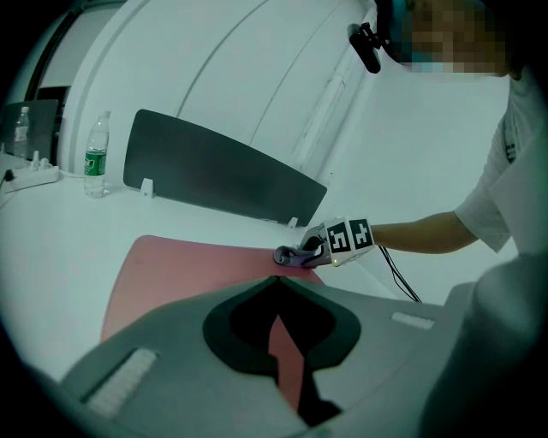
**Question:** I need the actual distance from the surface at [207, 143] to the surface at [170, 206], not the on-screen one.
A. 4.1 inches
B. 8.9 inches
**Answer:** B

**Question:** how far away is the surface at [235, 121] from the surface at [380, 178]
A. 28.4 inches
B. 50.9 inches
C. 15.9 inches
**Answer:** A

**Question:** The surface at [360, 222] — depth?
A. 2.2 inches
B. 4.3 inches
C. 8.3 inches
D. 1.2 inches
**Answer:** C

